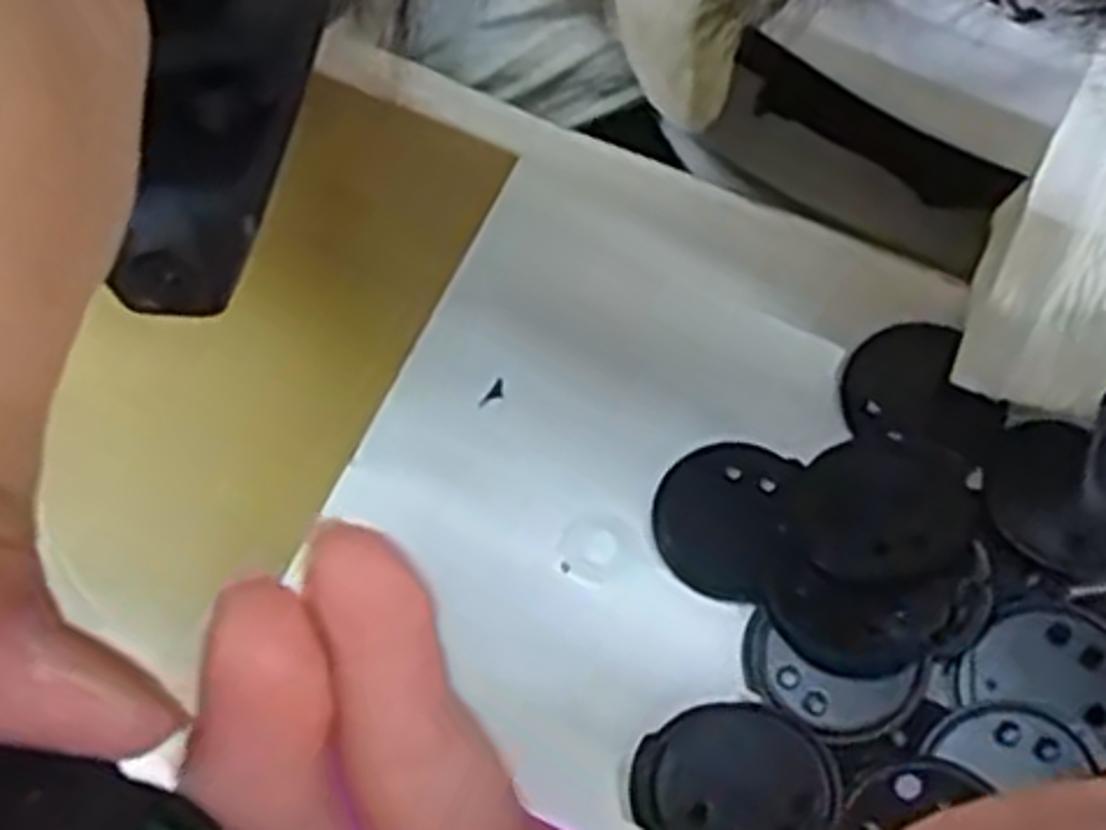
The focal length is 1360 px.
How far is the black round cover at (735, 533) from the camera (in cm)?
24.8
